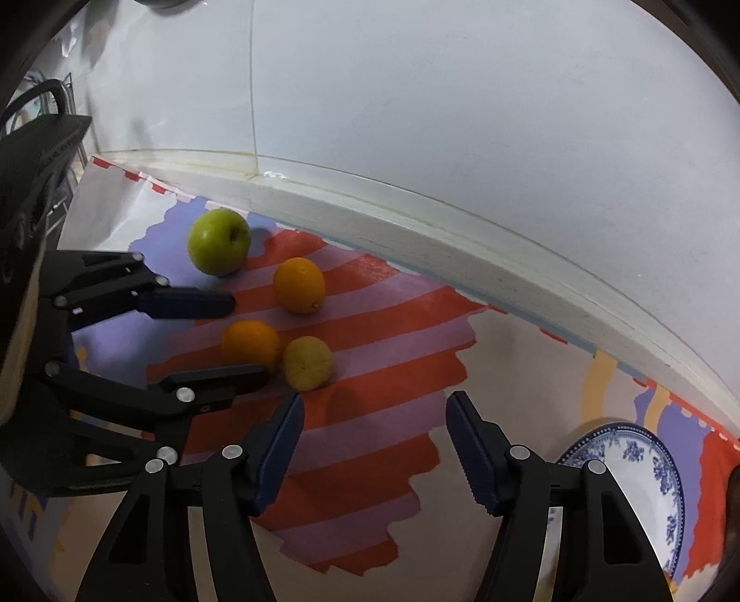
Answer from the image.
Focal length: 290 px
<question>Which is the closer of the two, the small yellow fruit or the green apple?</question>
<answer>the small yellow fruit</answer>
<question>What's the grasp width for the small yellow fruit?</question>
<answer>around 2.6 centimeters</answer>
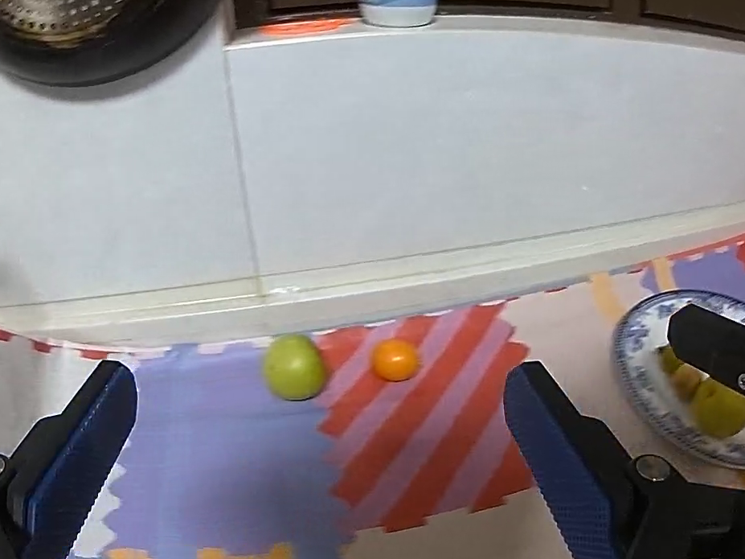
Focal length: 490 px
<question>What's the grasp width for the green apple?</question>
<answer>around 4.3 centimeters</answer>
